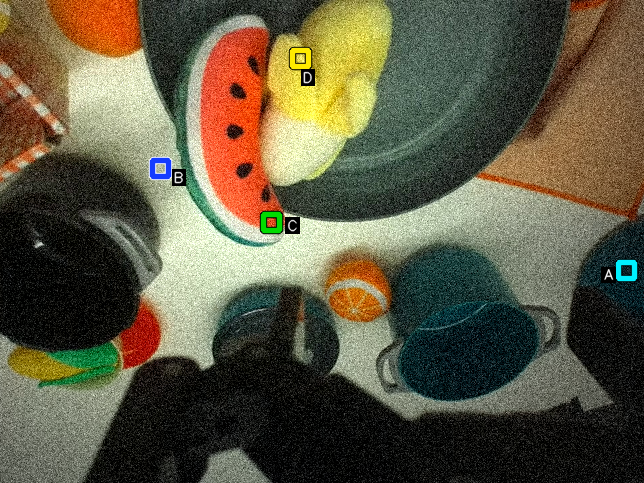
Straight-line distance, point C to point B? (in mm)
Just about 121 millimeters.
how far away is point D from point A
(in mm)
Looks like 329 millimeters.
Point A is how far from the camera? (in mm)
The depth is 408 millimeters.
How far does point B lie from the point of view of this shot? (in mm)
It's 364 millimeters away.
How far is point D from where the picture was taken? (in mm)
The camera is 261 millimeters from point D.
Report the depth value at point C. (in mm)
Roughly 293 millimeters from the viewpoint.
